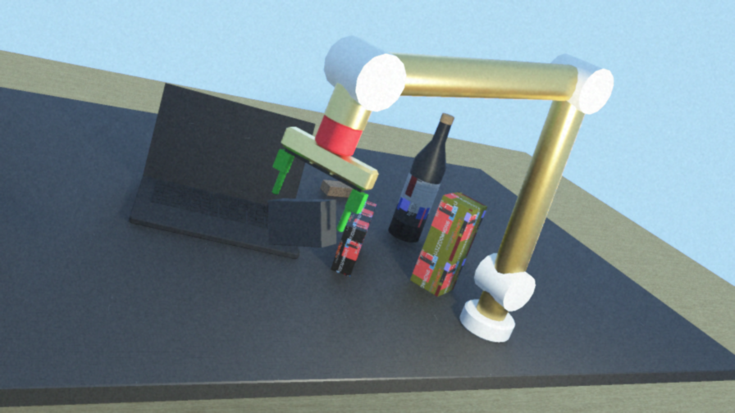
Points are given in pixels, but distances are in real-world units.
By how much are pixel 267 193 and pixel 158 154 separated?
0.24 metres

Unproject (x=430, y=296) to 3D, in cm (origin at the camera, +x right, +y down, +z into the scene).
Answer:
(12.4, 17.8, 144.5)

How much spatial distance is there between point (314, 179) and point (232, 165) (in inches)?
14.08

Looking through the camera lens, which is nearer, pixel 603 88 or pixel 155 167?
pixel 603 88

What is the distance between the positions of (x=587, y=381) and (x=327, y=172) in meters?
0.71

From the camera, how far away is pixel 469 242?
145.5 centimetres

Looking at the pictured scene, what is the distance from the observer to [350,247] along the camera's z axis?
4.556 feet

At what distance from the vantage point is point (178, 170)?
1.52m

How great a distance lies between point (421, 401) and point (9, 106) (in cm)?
182.9

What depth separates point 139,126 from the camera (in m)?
1.80

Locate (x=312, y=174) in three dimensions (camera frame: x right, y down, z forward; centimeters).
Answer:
(-14.4, -8.2, 188.9)

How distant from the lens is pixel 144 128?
1803 millimetres

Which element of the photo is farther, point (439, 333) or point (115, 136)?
point (115, 136)

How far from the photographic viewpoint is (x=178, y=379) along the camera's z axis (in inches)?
37.70

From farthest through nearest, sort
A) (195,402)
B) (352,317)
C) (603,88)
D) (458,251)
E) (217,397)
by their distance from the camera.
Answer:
(195,402) → (458,251) → (352,317) → (603,88) → (217,397)

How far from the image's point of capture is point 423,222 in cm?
167.0

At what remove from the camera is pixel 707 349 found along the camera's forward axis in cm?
166.5

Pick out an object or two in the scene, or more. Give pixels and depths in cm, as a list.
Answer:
- bottle (422,185): 162.5 cm
- box (335,188): 178.6 cm
- laptop (216,170): 153.6 cm
